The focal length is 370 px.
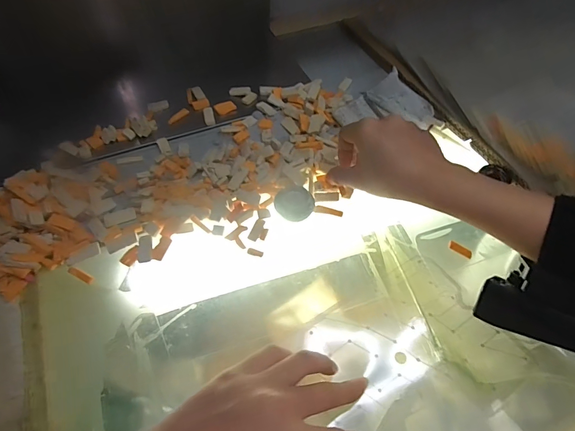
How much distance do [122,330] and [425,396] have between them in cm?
23.6

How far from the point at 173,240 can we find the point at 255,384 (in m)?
0.16

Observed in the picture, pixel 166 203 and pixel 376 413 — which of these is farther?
pixel 166 203

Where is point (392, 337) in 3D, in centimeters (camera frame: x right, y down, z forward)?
(8.2, 9.6, 29.0)

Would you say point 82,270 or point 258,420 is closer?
point 258,420

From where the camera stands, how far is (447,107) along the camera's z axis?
437mm

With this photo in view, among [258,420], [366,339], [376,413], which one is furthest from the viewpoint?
[366,339]

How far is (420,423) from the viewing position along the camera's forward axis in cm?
25.7

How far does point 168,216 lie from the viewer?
0.34m

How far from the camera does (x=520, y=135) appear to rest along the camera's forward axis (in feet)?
1.25

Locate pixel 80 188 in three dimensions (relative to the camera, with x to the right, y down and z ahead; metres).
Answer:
(-0.201, -0.027, 0.347)

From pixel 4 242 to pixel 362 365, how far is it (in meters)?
0.32

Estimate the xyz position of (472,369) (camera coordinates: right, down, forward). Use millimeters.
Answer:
(137, 115, 277)

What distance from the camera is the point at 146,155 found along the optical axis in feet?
1.27

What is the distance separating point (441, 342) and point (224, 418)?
17.9cm

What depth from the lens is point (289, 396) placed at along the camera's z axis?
0.20 metres

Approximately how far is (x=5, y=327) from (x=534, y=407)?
1.804 ft

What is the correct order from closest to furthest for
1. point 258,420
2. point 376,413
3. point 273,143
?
point 258,420
point 376,413
point 273,143

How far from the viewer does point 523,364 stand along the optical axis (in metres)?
0.28

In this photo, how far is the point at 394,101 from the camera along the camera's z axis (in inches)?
17.71

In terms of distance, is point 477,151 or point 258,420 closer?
point 258,420

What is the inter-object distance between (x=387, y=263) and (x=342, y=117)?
178 mm

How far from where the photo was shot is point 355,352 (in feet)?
0.92
